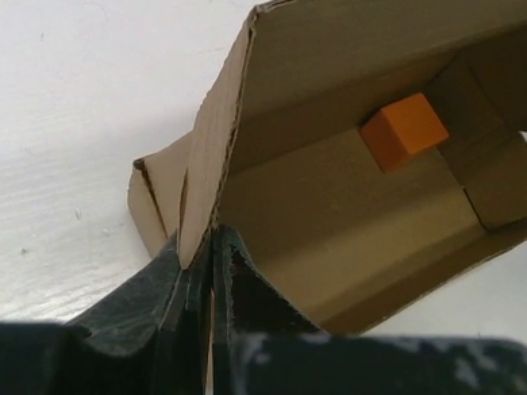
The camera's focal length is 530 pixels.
### In which direction, left or right, would the paper box at (445, 219) travel across the frame if it were taken away from the middle?
right

### To spot the small orange cube at (406, 127) near the beginning of an edge-to-edge sweep of the photo, should the sweep begin at the left or right edge?
right

### Suppose the small orange cube at (406, 127) gets nudged to the left in the picture; would it end up more centred?
yes

### Which way should the wrist camera pan, left or right, to push the paper box at (445, 219) out of the image soonest?
left

